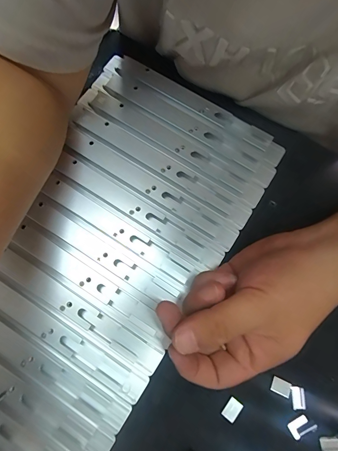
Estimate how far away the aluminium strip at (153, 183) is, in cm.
30.3
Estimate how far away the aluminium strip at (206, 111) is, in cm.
32.8
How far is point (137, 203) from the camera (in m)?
0.289
